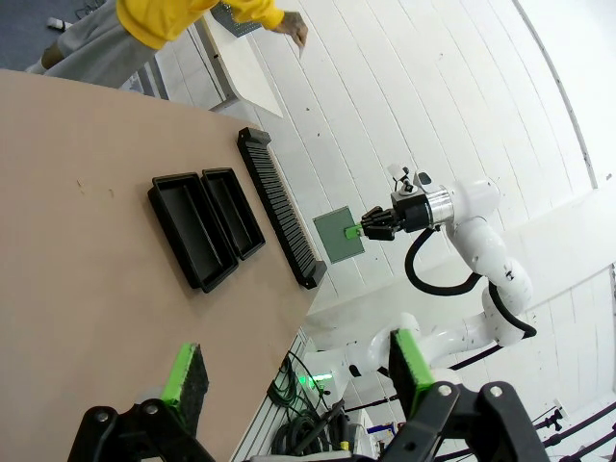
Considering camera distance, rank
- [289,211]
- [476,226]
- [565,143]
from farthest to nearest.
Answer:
[565,143] → [289,211] → [476,226]

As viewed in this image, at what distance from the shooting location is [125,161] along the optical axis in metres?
0.464

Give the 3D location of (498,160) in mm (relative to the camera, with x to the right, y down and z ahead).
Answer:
(1111, -439, 1788)

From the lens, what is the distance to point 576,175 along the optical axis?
1641mm

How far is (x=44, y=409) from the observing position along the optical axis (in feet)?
0.718

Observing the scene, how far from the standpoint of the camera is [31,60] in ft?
3.878

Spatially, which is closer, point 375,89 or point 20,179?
point 20,179

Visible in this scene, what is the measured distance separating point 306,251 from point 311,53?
147.9cm

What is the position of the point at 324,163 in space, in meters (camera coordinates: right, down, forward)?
(0.106, -0.441, 2.084)

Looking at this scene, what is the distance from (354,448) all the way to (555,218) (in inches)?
66.14

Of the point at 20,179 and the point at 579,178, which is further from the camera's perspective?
the point at 579,178

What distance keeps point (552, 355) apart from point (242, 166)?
2.307 metres

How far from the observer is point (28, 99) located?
30.4 cm

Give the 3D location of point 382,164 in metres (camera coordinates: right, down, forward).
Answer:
(0.444, -0.422, 1.994)

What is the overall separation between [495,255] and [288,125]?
1672 millimetres

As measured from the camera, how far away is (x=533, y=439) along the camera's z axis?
66mm

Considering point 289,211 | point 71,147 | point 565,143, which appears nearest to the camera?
point 71,147

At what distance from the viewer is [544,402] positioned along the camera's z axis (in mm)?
1921

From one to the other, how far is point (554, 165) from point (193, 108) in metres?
1.975

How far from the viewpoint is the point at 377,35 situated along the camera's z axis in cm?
183.5

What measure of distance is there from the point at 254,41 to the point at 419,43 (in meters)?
1.038

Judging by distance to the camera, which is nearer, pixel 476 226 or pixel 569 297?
pixel 476 226

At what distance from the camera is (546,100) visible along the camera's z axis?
5.308 feet
